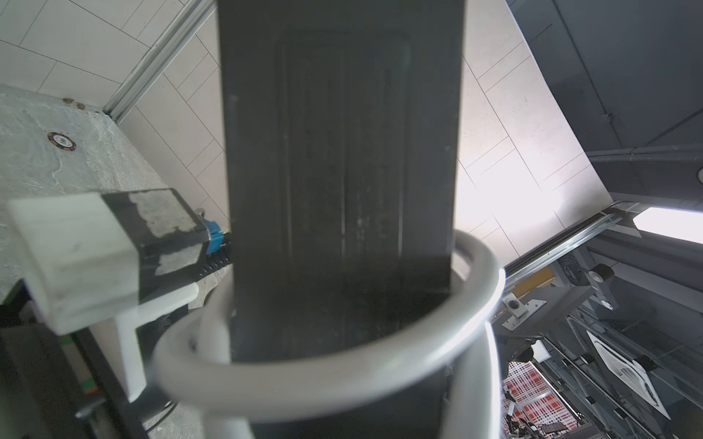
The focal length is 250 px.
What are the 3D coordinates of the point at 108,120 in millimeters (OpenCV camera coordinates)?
(-586, -262, 619)

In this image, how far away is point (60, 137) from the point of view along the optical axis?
48.2cm

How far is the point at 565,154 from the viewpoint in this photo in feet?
2.249

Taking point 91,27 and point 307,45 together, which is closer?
point 307,45

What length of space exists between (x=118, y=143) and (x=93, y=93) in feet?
0.400

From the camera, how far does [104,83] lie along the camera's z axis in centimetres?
58.7

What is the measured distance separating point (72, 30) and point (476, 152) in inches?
36.29

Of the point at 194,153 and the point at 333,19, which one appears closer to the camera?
the point at 333,19

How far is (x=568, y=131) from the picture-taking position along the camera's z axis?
671mm

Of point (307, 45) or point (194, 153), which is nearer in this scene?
point (307, 45)

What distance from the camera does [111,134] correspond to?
60.0 centimetres

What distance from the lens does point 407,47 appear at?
53 millimetres

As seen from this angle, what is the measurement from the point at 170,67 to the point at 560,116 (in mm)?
1039

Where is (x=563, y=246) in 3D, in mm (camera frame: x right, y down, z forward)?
(659, 43, 727)

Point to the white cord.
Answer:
(342, 376)

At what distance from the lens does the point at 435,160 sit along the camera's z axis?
0.056m

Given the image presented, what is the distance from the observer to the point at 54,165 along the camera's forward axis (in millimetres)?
441

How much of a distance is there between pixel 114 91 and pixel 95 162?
23.2cm
